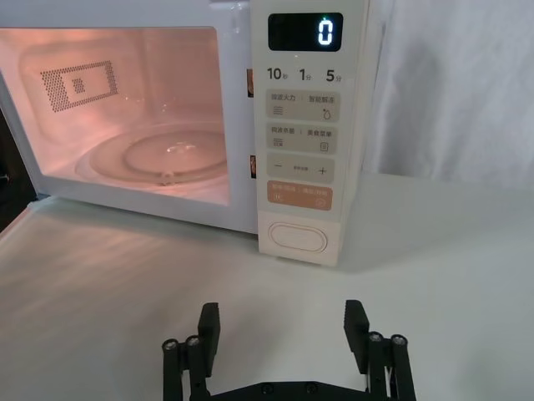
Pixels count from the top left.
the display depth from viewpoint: 22 cm
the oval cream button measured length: 6 cm
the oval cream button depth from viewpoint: 32 cm
